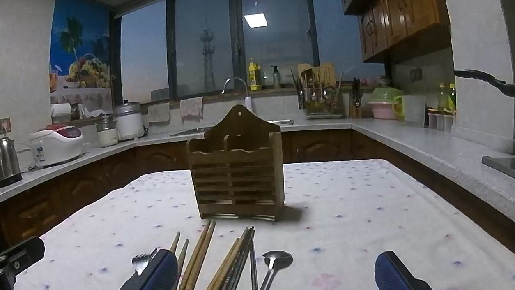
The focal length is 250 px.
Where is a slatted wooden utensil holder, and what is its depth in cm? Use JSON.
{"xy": [235, 164], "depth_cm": 39.1}
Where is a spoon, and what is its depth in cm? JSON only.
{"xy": [277, 261], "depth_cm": 29.3}
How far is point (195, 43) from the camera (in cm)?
201.5
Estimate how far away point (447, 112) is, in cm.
89.1
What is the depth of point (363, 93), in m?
1.78
